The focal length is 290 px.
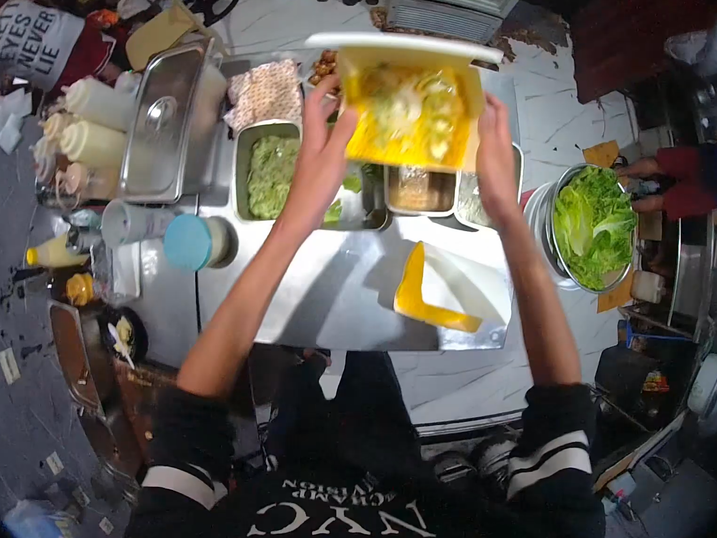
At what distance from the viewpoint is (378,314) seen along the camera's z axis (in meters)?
0.582

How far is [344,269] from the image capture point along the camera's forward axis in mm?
565

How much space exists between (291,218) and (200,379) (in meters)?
0.189

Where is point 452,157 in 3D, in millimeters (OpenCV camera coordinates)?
(119, -140, 332)

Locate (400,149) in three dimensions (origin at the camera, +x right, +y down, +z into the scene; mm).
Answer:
(50, -141, 318)

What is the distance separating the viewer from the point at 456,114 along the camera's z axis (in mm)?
306

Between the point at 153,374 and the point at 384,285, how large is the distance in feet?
2.059

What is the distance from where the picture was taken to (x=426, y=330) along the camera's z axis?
2.008 feet

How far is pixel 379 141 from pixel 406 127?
0.037 metres

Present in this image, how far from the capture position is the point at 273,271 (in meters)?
0.269

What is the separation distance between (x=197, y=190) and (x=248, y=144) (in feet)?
0.521

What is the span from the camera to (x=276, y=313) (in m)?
0.594

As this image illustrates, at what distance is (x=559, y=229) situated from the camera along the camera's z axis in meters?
0.486

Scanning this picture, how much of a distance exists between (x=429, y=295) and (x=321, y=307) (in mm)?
248

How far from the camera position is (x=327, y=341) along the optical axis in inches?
22.74

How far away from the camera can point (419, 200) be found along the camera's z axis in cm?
54.6

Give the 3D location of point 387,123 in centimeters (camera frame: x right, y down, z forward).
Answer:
(3.5, -16.8, 30.4)

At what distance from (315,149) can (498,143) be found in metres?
0.199
